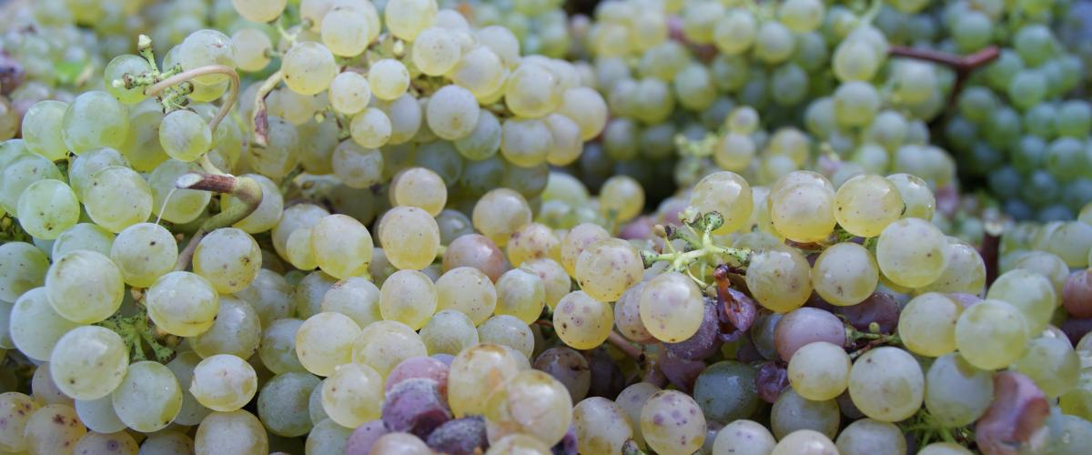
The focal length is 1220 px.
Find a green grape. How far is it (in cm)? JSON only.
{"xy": [886, 384], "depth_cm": 21.6}
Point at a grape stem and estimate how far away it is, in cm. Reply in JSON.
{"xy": [225, 215], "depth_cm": 24.9}
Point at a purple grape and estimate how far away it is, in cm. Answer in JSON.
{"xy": [806, 330], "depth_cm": 22.9}
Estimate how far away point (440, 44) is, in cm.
27.4
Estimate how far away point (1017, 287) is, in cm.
21.8
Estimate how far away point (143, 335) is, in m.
0.236
